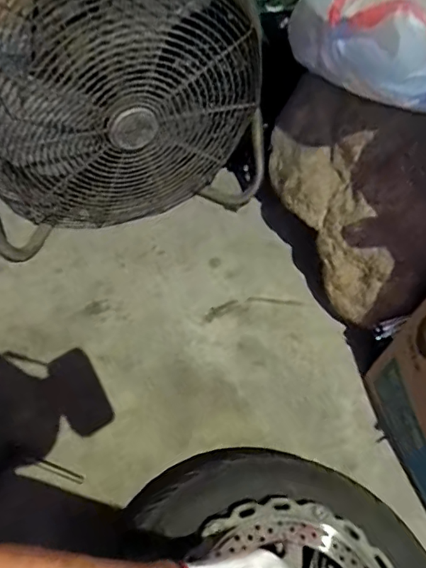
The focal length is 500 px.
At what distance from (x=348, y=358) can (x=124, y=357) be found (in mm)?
365

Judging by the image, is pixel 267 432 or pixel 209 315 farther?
pixel 209 315

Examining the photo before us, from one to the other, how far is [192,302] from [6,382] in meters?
0.327

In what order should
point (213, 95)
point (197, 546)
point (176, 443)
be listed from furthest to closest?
point (213, 95), point (176, 443), point (197, 546)

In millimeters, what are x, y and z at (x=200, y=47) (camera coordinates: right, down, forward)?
(-18, -320, 733)

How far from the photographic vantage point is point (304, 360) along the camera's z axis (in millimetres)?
816

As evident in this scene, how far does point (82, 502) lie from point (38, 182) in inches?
19.41

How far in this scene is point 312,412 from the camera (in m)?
0.755

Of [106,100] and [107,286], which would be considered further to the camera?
[107,286]

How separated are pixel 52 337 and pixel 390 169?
0.565 metres

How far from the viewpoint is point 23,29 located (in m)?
0.809

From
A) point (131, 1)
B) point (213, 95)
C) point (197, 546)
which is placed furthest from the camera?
point (213, 95)

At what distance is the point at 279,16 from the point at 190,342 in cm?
52.8

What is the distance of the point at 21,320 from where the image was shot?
810mm

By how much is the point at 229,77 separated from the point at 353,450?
0.585 metres

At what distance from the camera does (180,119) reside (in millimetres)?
814

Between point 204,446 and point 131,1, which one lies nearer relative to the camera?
point 131,1

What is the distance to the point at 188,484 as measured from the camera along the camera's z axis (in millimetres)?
573

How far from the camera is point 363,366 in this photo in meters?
0.802

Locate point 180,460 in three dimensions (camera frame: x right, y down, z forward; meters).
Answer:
(-0.046, 0.252, 0.689)

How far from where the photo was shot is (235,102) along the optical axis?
2.752 feet

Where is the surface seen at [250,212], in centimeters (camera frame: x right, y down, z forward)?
(7.5, -14.0, 104.0)

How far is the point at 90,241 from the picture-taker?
0.947 metres
